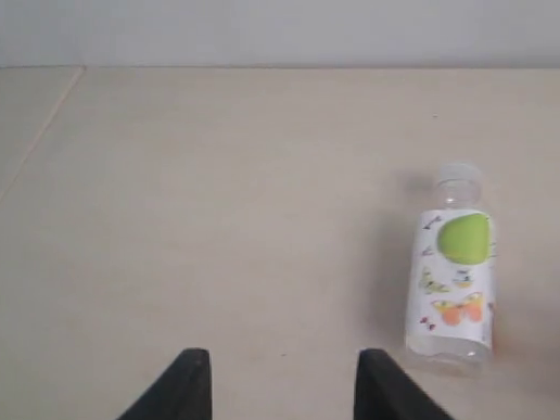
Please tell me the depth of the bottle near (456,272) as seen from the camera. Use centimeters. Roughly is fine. 41
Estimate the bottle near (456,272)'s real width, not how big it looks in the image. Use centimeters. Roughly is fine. 6
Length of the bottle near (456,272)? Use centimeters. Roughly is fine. 18
